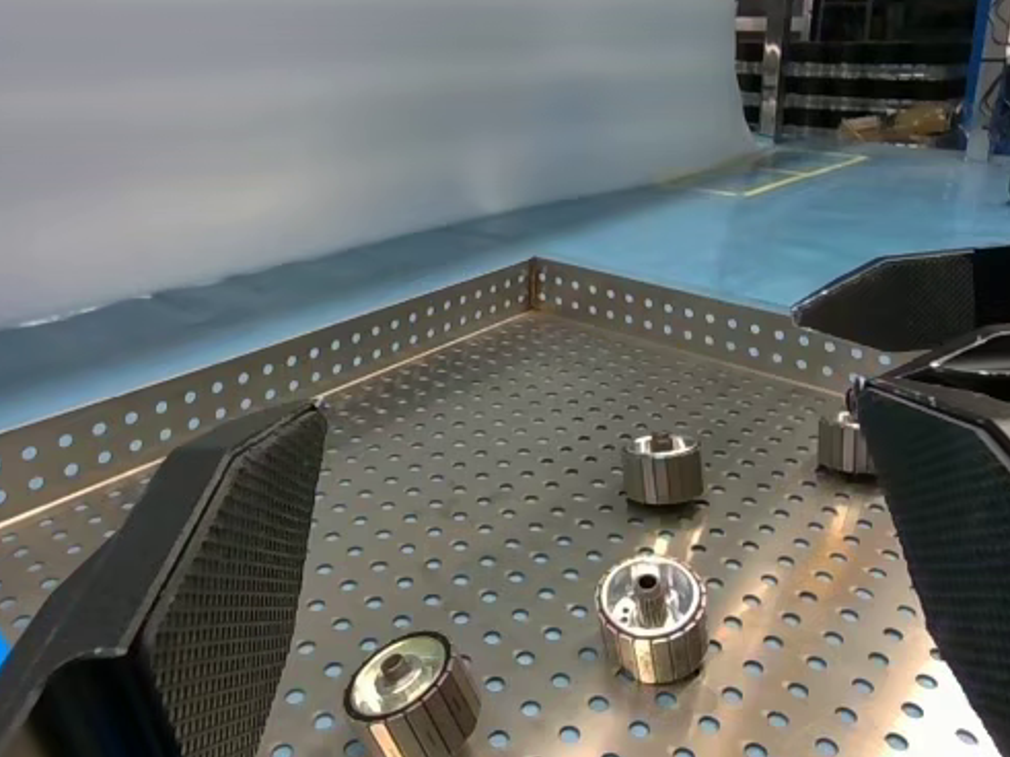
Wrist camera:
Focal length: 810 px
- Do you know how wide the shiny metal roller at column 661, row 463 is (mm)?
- Approximately 34 mm.
